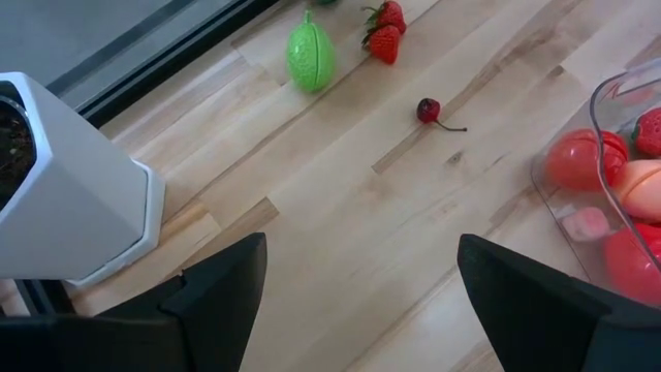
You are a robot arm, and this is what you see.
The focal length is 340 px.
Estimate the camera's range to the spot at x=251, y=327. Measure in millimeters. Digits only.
94
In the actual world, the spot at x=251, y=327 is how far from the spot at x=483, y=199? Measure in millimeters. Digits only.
274
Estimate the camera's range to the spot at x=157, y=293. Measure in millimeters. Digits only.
65
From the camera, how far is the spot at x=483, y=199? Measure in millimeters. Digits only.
311
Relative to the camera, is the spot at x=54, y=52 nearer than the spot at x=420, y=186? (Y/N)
N
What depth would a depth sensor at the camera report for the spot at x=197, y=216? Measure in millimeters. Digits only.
325
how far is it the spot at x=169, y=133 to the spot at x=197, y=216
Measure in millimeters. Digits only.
99
